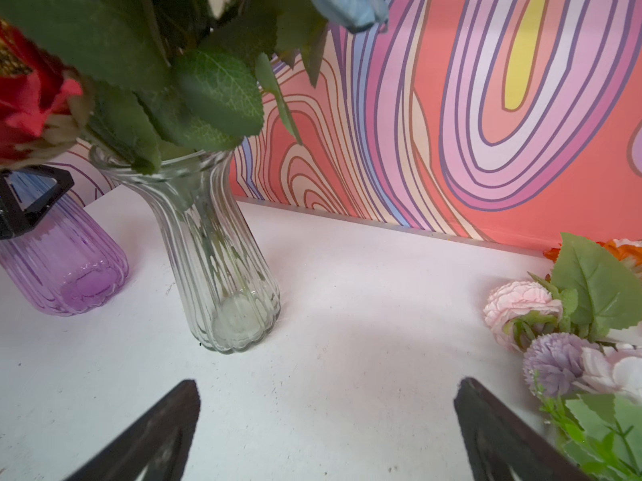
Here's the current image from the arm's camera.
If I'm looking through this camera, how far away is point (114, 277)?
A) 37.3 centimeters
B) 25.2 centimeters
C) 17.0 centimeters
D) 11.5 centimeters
A
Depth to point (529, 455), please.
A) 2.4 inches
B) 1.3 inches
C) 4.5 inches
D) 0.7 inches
A
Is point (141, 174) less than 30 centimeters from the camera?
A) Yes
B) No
A
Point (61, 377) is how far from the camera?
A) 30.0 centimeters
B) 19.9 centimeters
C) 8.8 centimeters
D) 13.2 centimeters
A
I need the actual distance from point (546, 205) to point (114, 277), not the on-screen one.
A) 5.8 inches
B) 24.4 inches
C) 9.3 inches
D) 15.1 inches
B
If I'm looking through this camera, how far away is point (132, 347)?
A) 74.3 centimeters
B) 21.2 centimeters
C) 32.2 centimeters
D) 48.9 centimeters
C
